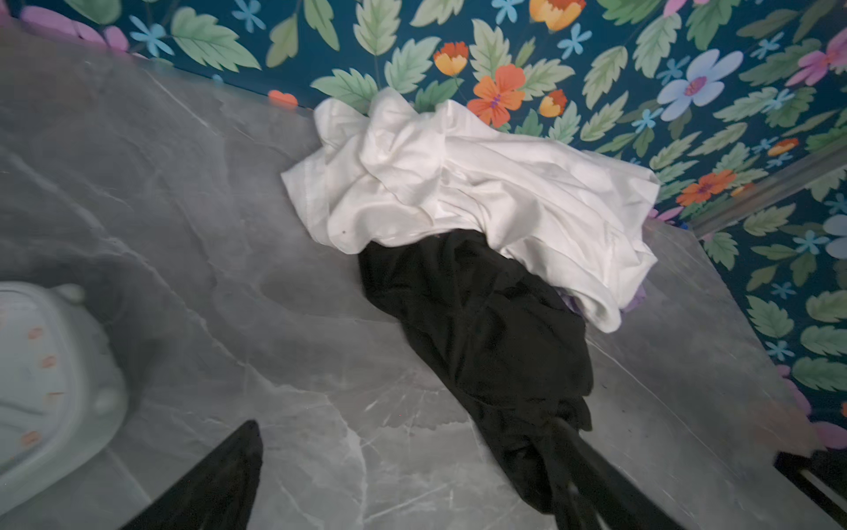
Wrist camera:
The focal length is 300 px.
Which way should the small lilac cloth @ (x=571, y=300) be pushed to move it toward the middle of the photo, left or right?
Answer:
Left
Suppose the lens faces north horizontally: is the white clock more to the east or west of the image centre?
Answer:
West
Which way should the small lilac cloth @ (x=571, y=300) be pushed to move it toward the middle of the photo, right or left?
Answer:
Left
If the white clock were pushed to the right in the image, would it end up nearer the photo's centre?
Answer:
Yes
